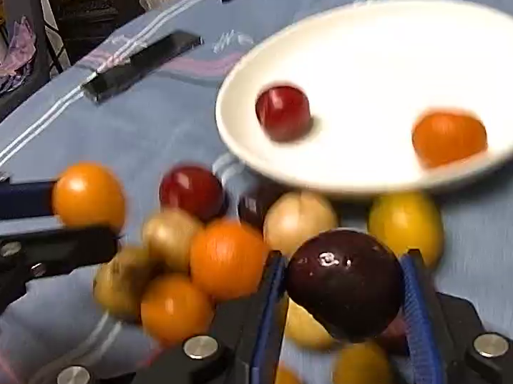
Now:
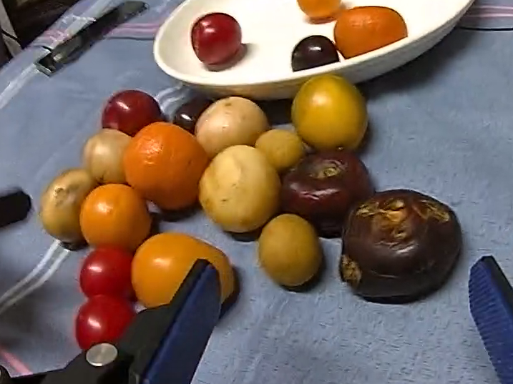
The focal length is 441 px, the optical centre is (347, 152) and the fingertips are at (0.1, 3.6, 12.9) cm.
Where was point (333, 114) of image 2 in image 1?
[411, 235]
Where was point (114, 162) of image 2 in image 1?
[178, 251]
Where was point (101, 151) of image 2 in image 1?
[164, 236]
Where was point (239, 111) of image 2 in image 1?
[312, 215]
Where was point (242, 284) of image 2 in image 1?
out of view
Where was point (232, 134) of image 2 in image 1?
[304, 234]
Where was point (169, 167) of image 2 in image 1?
[241, 276]
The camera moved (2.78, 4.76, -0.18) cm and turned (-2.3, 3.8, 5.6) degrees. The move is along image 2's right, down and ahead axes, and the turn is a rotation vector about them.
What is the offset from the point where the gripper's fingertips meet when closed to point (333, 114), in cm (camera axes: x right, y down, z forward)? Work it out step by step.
Same point in image 1: (411, 235)
Lens distortion: small
Without the rotation = (411, 235) rotated by (2.3, -3.8, -5.6) degrees = (388, 211)
Parallax in y = 211 - 114 = 97 px
Pixels from centre = 211 - 152 = 59 px
Depth = (focal length · move down - pixels from centre · move ahead) / parallax = (441 · 4.76 - 59 · (-0.18)) / 97 = (2099.16 - (-10.62)) / 97 = 2109.78 / 97 = 21.8 cm
Right of the camera = (x - centre x) · depth / focal length = (333 - 347) · 21.8 / 441 = -0.7 cm
Down from the camera = (y - centre y) · depth / focal length = (114 - 152) · 21.8 / 441 = -1.9 cm
Offset = (right, down, depth) - fingertips = (-0.7, -1.9, 21.8) - (0.1, 3.6, 12.9) = (-0.8, -5.5, 8.9) cm
Between the fingers? no
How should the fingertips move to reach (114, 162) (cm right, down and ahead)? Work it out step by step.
Same point in image 1: (178, 251)
Lens distortion: too large to triangulate
Estimated depth ≈ 21.7 cm
Right of the camera ≈ -12.8 cm
Down from the camera ≈ 0.6 cm
Offset = (right, down, depth) - fingertips = (-12.8, 0.6, 21.7) - (0.1, 3.6, 12.9) = (-12.9, -3.0, 8.8) cm
Between the fingers? no
